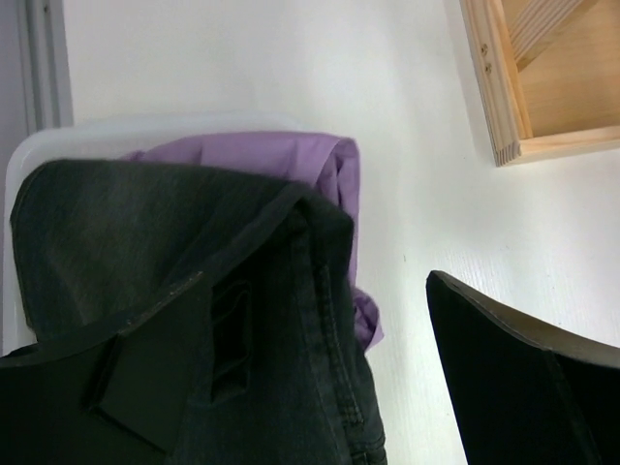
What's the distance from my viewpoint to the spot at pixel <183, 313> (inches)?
It's 4.8 inches away.

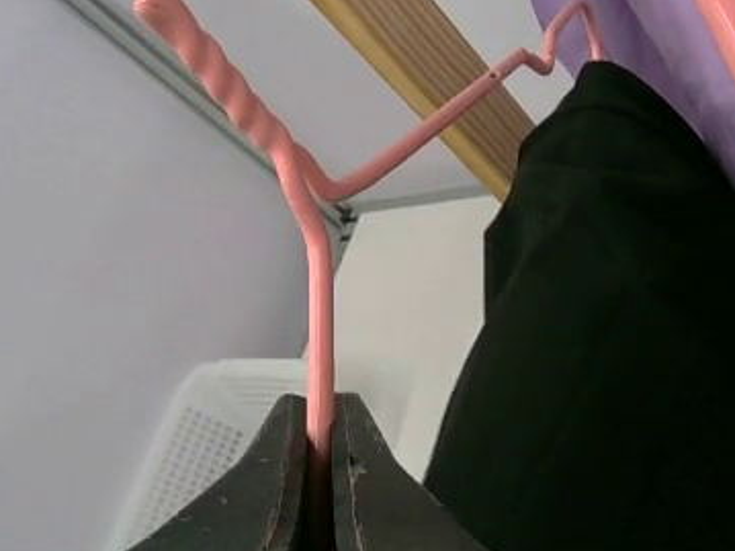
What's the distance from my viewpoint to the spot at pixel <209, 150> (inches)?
It's 39.2 inches away.

